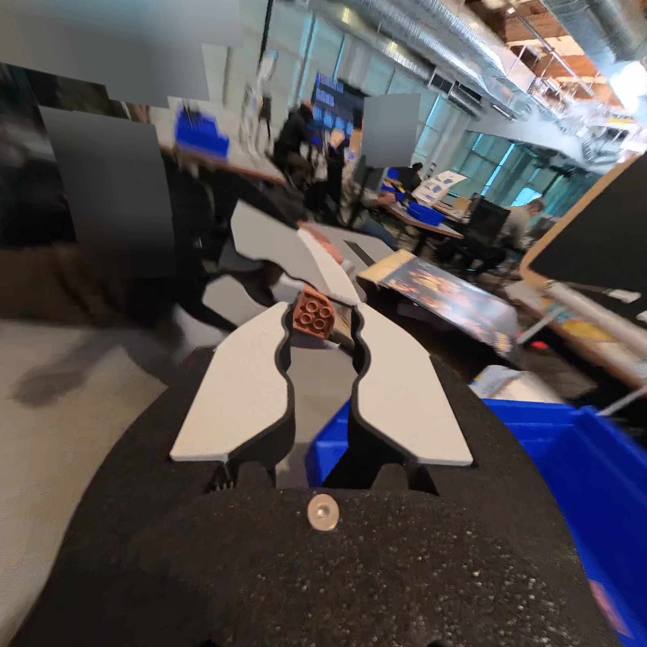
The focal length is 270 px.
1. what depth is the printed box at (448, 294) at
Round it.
about 49 cm
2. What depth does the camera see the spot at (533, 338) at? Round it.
about 156 cm
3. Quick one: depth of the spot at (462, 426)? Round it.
about 7 cm
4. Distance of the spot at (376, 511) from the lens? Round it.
about 5 cm
